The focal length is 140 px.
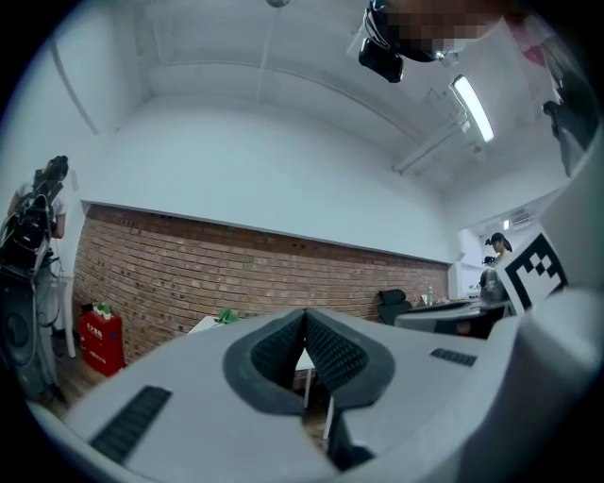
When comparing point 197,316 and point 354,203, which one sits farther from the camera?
point 354,203

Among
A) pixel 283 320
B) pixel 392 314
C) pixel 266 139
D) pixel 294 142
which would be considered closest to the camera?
pixel 283 320

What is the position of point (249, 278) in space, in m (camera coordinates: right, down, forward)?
(-0.395, 0.283, 1.000)

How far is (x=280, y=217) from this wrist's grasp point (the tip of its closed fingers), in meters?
0.984

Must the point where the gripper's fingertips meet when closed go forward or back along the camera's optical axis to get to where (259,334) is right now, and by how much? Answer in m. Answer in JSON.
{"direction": "back", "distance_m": 0.042}

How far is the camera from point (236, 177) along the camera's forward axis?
39.85 inches

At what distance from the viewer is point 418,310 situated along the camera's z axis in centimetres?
15.5

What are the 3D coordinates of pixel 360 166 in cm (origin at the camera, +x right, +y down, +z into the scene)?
(70.6, -90.5, 155.3)

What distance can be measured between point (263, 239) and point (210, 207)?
1.515ft

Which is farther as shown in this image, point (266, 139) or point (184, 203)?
point (266, 139)

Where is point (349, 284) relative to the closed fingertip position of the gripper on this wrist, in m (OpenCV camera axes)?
(0.424, 0.353, 1.143)

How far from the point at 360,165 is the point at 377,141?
0.758 m

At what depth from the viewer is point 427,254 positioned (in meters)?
1.637

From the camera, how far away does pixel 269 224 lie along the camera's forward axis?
1.009 metres

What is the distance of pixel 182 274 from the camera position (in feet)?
2.769

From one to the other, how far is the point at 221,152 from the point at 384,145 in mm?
2254

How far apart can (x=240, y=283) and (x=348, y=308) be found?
94.9cm

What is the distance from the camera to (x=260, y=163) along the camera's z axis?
43.75 inches

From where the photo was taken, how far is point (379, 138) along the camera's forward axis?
170.8 cm

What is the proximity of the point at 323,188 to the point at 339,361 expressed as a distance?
4.354 feet

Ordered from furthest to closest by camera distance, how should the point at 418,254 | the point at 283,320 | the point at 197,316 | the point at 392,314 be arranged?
1. the point at 418,254
2. the point at 392,314
3. the point at 197,316
4. the point at 283,320

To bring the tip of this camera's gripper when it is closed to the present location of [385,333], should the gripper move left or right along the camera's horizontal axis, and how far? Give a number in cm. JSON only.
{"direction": "right", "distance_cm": 3.8}

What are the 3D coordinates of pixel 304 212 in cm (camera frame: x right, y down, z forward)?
(1.1, -22.5, 112.9)

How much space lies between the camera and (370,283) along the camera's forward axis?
4.382 feet

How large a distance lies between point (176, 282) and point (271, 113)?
6.388 ft

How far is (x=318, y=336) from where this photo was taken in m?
0.088

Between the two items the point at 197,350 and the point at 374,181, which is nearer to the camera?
the point at 197,350
